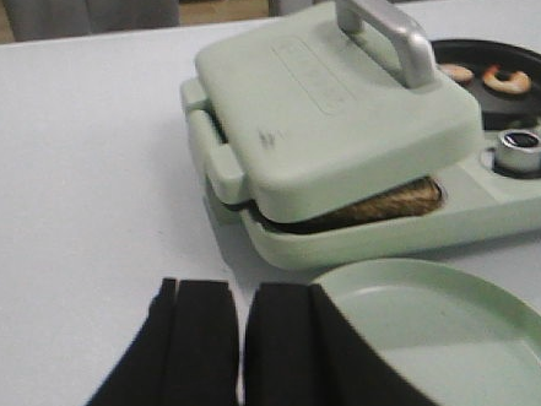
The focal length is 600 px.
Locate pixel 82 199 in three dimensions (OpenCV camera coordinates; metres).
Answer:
(-0.172, -0.003, 0.547)

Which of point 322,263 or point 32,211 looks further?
point 32,211

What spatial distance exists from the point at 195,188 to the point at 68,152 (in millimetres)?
153

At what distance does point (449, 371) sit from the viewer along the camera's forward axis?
1.277 ft

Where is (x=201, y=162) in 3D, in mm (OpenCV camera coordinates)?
(-54, -32, 469)

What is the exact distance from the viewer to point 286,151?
16.22 inches

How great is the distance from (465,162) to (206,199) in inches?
8.78

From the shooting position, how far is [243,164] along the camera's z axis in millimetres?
421

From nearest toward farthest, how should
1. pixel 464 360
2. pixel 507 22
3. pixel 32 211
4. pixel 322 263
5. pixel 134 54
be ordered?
pixel 464 360 → pixel 322 263 → pixel 32 211 → pixel 134 54 → pixel 507 22

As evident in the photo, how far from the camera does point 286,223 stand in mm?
417

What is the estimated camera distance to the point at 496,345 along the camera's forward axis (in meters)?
0.407

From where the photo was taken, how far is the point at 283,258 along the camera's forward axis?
0.420 metres

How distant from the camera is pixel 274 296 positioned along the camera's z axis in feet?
0.359

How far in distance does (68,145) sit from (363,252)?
35.0 centimetres

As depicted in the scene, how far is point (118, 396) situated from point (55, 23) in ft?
5.634

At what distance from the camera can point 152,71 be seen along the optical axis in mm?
773

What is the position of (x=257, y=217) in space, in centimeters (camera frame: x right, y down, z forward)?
(-1.0, 1.0, 42.6)

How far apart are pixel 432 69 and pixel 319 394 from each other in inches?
14.78

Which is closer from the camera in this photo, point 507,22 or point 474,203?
point 474,203

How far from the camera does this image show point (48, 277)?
462 millimetres

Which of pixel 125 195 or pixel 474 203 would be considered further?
pixel 125 195

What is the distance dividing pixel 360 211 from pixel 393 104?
0.078 metres

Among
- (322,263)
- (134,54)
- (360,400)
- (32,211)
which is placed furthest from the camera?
(134,54)
